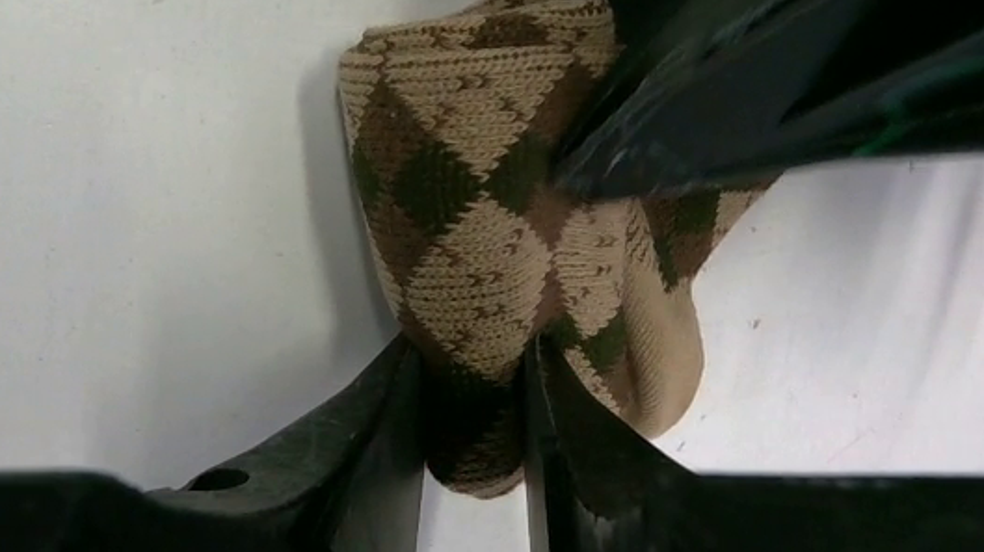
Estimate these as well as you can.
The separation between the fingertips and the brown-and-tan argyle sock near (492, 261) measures 0.035 meters.
